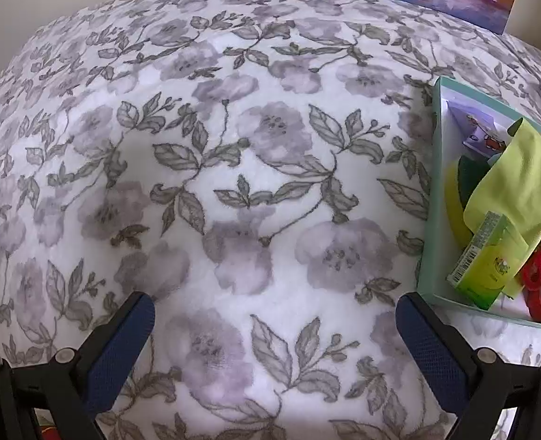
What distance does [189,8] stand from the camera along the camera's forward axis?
0.358 metres

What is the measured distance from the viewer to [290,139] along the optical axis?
0.820 ft

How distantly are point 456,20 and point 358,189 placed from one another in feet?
1.400

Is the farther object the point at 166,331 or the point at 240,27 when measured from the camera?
the point at 240,27

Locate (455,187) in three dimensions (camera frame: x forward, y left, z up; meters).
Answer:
(0.200, -0.151, 0.026)

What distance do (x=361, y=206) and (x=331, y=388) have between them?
0.142m

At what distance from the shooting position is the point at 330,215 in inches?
8.77

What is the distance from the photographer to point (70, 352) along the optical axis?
6.5 centimetres

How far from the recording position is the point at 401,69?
0.282 metres

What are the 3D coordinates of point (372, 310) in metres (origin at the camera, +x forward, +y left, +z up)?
(0.195, -0.074, -0.067)

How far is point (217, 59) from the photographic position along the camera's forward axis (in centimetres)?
29.8

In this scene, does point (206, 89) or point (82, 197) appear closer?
point (82, 197)

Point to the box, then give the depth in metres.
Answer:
[429, 227], 0.201 metres

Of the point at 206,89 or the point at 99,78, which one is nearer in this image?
the point at 206,89

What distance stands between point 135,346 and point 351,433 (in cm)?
16.9

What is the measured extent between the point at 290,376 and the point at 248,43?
1.154ft

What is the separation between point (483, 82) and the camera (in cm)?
27.7

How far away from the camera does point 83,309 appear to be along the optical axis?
0.662 ft
